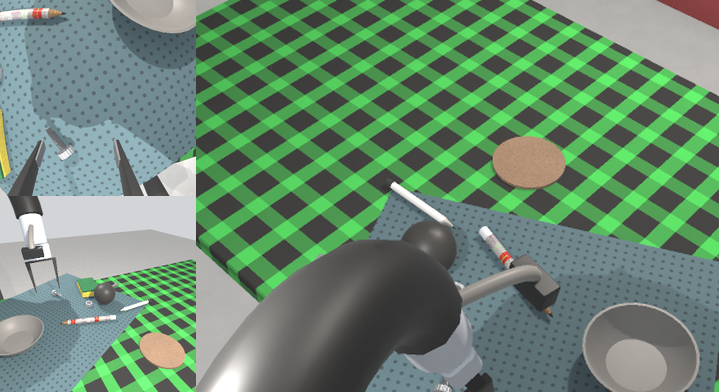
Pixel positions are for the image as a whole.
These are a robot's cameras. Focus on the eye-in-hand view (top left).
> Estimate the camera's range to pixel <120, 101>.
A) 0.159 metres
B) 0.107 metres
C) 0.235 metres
A
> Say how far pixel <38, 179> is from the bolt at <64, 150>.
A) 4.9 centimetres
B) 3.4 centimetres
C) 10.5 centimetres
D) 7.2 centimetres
D
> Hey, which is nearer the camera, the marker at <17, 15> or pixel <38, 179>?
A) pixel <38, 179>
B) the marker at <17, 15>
B
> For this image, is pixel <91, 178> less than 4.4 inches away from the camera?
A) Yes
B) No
B
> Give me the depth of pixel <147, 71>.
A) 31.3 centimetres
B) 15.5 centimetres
B
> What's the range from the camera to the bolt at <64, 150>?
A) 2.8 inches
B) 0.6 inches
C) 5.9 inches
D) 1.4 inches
C
